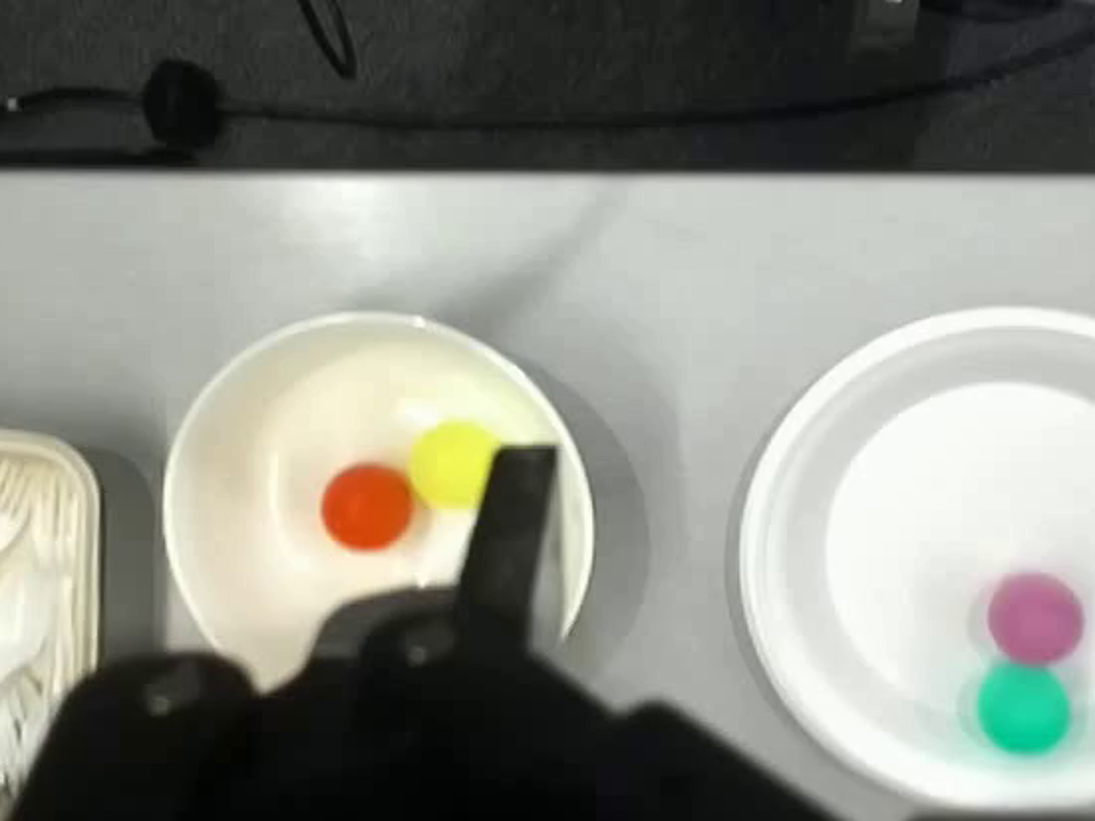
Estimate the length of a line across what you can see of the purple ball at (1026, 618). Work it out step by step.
Actual size: about 3.9 cm
Edges: (986, 618), (1084, 618)
Size in the image = 1084 - 986 = 98 px
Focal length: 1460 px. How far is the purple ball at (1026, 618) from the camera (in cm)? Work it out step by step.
Depth = focal length * actual size / size in the image = 1460 * 3.9 / 98 = 58.1 cm
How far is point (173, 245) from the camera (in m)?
0.658
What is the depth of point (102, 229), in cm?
66.1
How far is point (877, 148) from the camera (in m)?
1.442
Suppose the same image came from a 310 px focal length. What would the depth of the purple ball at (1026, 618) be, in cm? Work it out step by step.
Depth = focal length * actual size / size in the image = 310 * 3.9 / 98 = 12.3 cm
